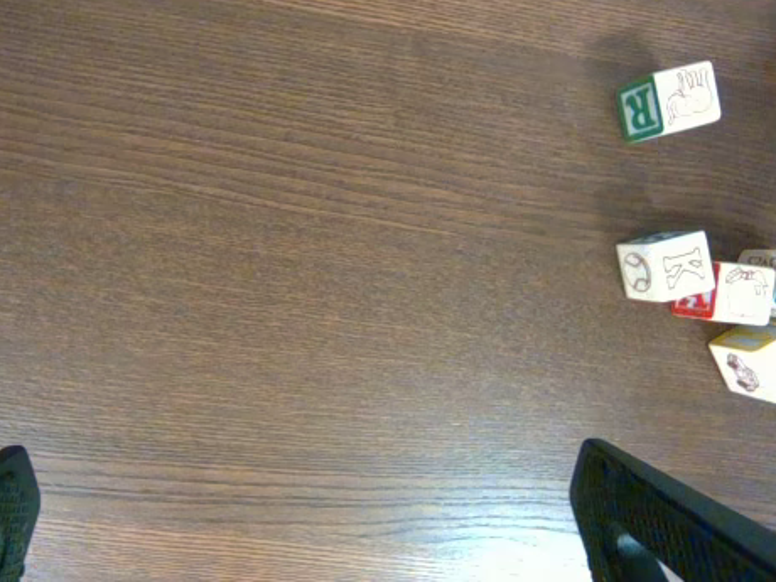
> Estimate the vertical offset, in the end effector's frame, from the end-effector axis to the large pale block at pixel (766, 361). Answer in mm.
88 down
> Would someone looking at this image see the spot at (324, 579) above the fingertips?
no
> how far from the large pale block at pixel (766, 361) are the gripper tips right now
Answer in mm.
298
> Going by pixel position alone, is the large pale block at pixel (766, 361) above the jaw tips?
yes
